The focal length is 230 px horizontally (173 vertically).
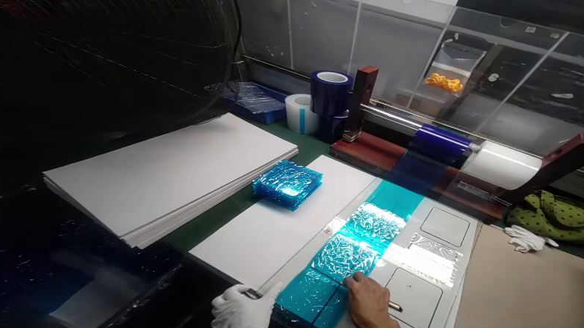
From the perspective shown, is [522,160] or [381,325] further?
[522,160]

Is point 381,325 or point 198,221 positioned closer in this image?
point 381,325

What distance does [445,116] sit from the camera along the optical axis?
606 millimetres

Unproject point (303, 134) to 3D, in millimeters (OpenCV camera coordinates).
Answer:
(46, -137, 864)

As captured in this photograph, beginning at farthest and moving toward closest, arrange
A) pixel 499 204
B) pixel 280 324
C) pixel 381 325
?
pixel 499 204 → pixel 280 324 → pixel 381 325

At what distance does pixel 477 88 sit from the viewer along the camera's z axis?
1.622 ft

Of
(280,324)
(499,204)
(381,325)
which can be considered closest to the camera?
(381,325)

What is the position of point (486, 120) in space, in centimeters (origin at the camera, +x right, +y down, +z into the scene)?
(52.0, -16.3, 52.7)

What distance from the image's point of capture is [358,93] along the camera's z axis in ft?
1.918

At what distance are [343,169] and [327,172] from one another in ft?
0.176

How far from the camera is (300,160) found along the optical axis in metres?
0.763

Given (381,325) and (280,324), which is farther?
(280,324)

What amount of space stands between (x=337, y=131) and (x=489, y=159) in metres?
0.469

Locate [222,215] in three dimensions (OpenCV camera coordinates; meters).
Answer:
(-0.168, 0.175, 0.629)

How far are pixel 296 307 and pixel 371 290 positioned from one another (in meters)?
0.161

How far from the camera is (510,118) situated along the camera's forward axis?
1.596 feet

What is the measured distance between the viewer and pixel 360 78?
1.814 feet

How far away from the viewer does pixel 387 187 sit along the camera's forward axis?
0.627m

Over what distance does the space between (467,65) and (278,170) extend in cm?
55.7

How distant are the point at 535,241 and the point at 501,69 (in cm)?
57.9

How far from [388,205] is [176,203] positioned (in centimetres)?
68.4

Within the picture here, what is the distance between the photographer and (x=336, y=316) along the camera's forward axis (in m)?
0.390

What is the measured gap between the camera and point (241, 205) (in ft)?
2.115
